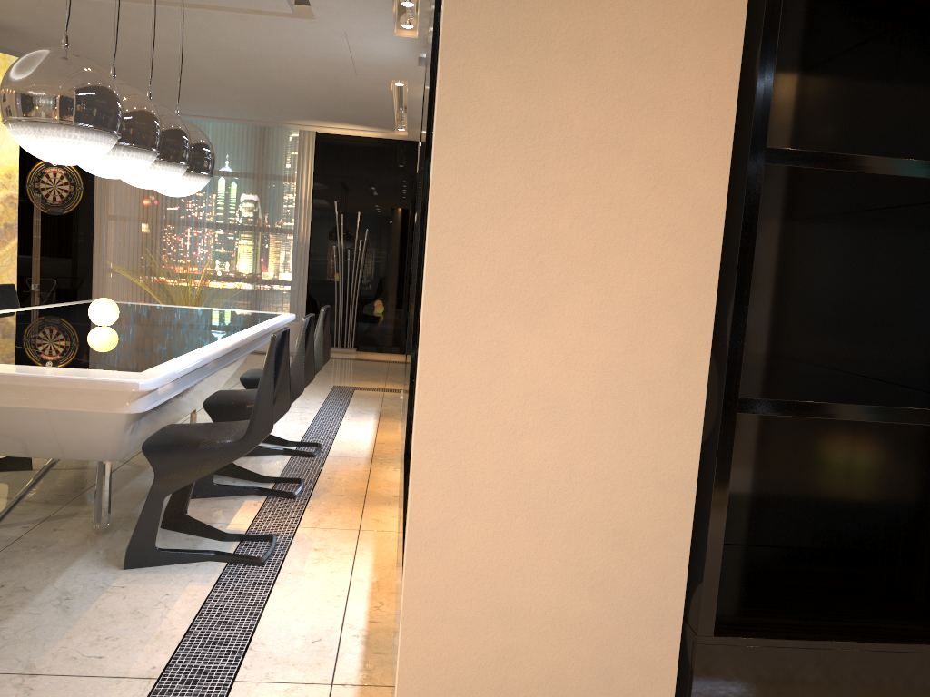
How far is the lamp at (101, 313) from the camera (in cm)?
358.0
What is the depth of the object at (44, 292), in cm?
932.3
